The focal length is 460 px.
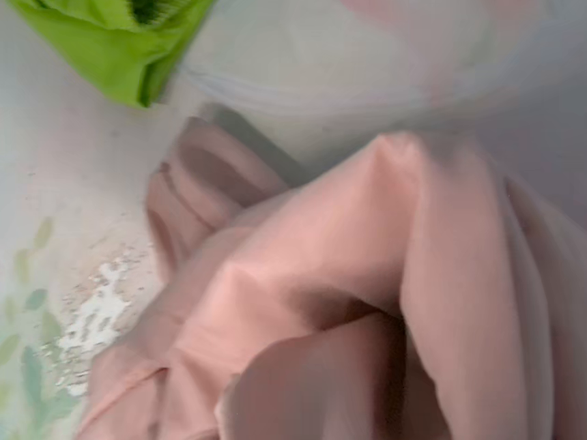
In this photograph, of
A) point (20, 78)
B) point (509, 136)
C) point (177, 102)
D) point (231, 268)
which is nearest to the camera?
point (231, 268)

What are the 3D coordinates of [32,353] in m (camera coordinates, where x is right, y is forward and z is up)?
(-0.219, 0.388, -0.108)

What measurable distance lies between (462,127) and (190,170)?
177mm

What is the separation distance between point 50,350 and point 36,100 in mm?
217

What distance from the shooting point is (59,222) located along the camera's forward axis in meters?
0.404

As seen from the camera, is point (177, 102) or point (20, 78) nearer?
point (177, 102)

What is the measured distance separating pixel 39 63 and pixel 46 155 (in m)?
0.089

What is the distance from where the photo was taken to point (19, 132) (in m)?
0.450

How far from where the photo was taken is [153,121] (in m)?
0.380

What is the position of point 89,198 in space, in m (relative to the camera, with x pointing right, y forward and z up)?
(-0.169, 0.394, 0.014)

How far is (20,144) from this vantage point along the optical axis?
1.461 ft

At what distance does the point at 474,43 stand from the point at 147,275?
268 mm

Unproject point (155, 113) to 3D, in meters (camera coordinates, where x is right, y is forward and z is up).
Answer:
(-0.109, 0.380, 0.076)

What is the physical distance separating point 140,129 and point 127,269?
107 mm

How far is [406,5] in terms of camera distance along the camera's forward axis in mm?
309

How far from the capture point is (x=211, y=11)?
1.230ft

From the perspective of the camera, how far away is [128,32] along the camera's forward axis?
15.02 inches

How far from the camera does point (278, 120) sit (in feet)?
1.085

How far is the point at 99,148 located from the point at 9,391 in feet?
0.686

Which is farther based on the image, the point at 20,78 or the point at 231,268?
the point at 20,78

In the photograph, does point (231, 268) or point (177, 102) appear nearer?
point (231, 268)

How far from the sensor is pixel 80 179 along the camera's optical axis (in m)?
0.404

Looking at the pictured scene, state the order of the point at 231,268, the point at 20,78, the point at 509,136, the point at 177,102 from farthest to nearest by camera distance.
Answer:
the point at 20,78 → the point at 177,102 → the point at 509,136 → the point at 231,268
